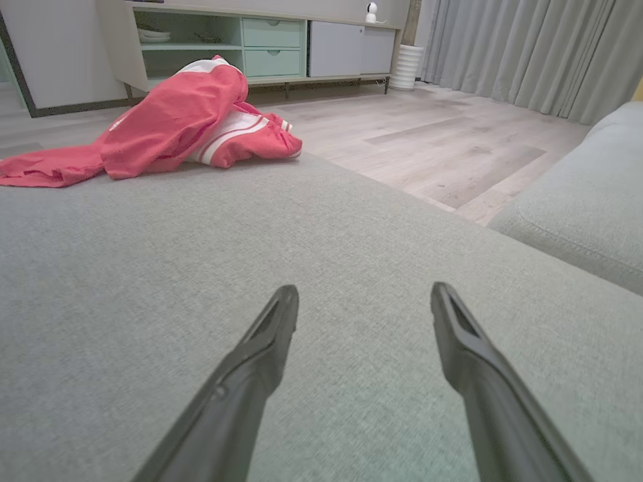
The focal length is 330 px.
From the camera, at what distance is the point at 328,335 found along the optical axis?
0.19 m

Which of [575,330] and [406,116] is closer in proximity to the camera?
[575,330]

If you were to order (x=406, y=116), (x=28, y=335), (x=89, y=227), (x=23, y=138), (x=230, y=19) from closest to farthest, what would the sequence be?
1. (x=28, y=335)
2. (x=89, y=227)
3. (x=23, y=138)
4. (x=230, y=19)
5. (x=406, y=116)

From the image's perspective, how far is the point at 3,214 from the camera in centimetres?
32.3

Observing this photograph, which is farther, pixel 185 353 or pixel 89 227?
pixel 89 227

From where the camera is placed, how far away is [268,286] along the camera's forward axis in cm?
23.0

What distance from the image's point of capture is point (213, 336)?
0.20 meters

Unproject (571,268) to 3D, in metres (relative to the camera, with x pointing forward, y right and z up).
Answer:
(0.292, 0.243, -0.025)

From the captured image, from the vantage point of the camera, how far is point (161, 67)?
6.388 feet

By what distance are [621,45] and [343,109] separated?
7.793 ft

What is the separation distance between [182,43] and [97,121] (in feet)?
1.95

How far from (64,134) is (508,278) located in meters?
1.94

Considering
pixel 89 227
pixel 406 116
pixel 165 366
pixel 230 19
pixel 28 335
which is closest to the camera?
pixel 165 366

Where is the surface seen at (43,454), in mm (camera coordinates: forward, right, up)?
(149, -126, -96)

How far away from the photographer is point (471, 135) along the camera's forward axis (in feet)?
6.74

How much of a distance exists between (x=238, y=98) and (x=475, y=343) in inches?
17.00

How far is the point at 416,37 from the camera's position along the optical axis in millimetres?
3176

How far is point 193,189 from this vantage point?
36.0 cm

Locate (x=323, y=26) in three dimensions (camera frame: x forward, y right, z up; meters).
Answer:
(2.211, 0.021, 1.373)

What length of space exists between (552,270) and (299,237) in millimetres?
227

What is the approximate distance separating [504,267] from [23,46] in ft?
7.47

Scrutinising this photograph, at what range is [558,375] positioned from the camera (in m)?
0.17

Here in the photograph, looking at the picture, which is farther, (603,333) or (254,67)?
(254,67)
